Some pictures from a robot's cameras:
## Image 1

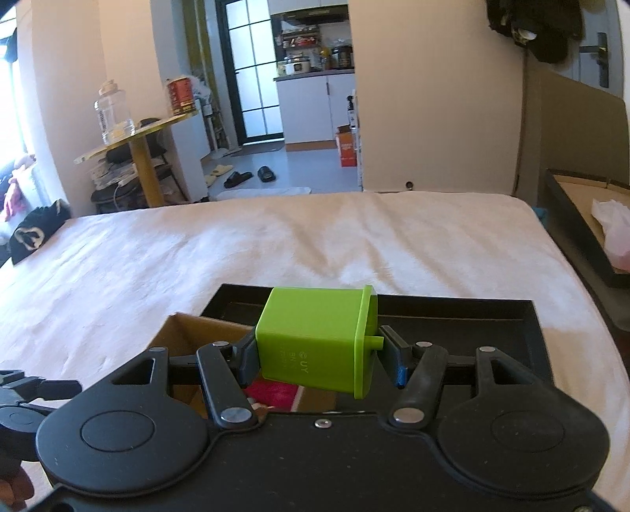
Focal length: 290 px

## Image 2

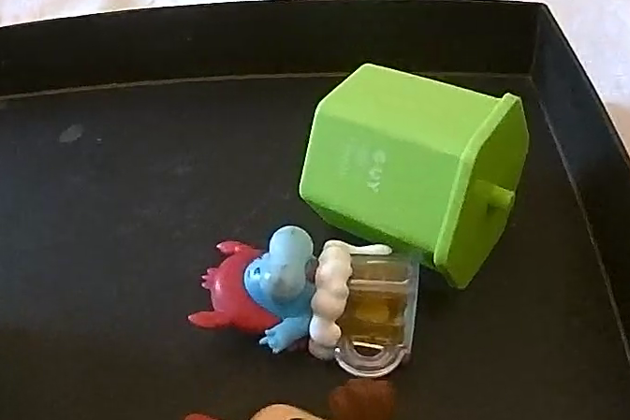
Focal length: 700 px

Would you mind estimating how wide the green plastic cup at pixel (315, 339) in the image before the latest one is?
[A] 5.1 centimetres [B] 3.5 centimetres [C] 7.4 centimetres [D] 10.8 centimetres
[A]

